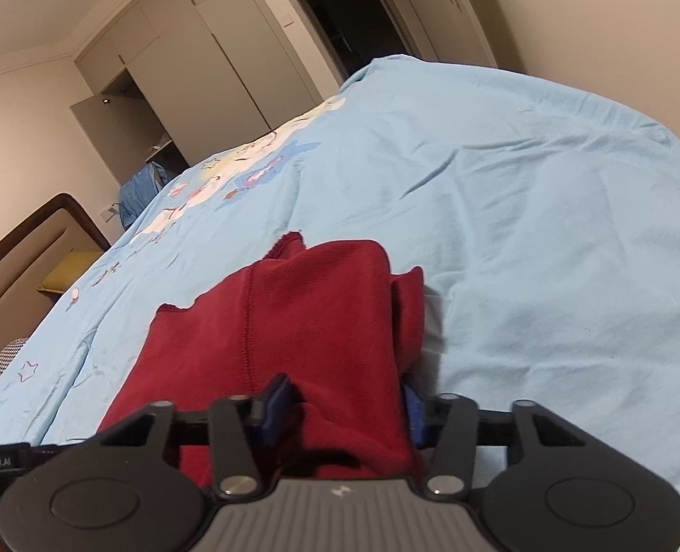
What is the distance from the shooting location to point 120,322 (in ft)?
1.723

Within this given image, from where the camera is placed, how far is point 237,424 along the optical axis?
0.077 metres

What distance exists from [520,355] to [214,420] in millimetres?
140

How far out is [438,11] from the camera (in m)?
1.785

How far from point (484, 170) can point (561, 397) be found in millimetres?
215

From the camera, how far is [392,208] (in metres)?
0.332

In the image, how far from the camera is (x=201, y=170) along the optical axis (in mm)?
1563

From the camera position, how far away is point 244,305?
0.643 ft

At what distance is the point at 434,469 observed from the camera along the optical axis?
0.193ft

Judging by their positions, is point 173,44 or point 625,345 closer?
point 625,345

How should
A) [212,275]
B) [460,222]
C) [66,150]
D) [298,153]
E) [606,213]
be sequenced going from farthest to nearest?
[66,150], [298,153], [212,275], [460,222], [606,213]

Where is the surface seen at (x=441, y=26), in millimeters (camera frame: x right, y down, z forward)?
(697, -1753, 1929)

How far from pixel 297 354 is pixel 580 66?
6.473 ft

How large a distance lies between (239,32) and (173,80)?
2.265 ft

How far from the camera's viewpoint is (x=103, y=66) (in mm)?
2282

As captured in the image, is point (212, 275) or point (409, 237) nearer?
point (409, 237)

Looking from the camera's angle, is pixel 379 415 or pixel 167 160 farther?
pixel 167 160

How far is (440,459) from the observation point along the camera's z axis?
62mm

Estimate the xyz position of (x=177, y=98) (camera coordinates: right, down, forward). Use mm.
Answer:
(-1379, -1536, 2512)

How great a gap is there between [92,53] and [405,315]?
148.26 inches

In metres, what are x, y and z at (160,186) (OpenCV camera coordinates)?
(-1.424, -0.728, 2.484)

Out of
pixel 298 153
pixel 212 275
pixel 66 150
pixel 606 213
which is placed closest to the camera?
pixel 606 213

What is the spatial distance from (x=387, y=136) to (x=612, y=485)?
52.1cm
